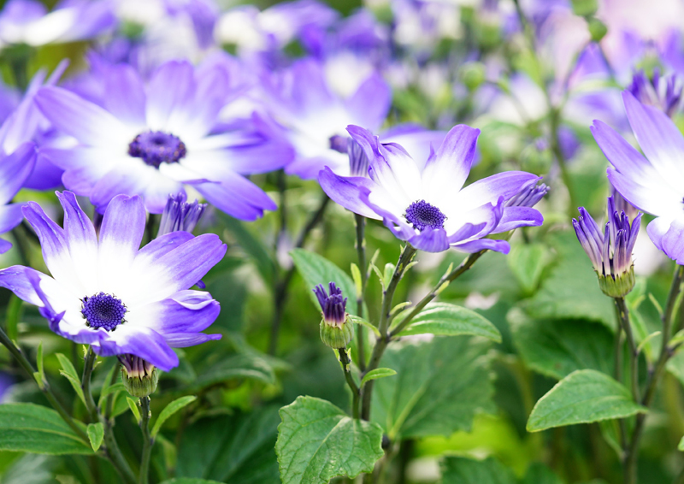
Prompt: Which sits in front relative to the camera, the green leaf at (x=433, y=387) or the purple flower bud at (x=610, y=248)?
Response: purple flower bud

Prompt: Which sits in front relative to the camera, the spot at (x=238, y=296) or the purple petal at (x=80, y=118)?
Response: purple petal at (x=80, y=118)

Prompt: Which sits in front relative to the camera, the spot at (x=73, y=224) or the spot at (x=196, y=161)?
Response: spot at (x=73, y=224)

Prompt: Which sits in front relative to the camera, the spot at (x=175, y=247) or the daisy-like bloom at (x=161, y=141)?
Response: spot at (x=175, y=247)

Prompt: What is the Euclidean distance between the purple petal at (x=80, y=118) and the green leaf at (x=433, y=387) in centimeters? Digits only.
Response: 11

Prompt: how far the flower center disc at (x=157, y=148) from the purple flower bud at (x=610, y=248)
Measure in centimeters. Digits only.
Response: 11

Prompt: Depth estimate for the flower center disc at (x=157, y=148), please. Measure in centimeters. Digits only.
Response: 24

